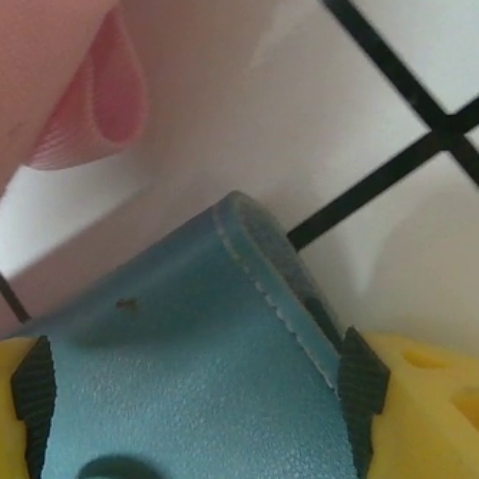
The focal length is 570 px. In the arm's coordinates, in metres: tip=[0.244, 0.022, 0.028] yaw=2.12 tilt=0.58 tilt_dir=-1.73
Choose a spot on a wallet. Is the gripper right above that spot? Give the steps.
Wallet: pixel (185, 337)
Going straight down, the gripper lands at: (214, 348)
Offset right in the image ≈ -0.005 m
Offset up in the image ≈ 0.001 m
Image right, in the arm's axes = (cos(yaw), sin(yaw)) = (cos(2.12), sin(2.12)) = (-0.522, 0.853)
Image up, in the arm's axes = (-sin(yaw), cos(yaw)) = (-0.853, -0.522)
Move = offset right * image right + offset up * image up = -0.005 * (-0.522, 0.853) + 0.001 * (-0.853, -0.522) = (0.002, -0.005) m
Goal = tip + move = (0.244, 0.022) + (0.002, -0.005) = (0.246, 0.017) m
Distance to move = sqrt(0.002^2 + (-0.005)^2) = 0.005 m
Lined up (within 0.02 m)? 0.005 < 0.02, so yes
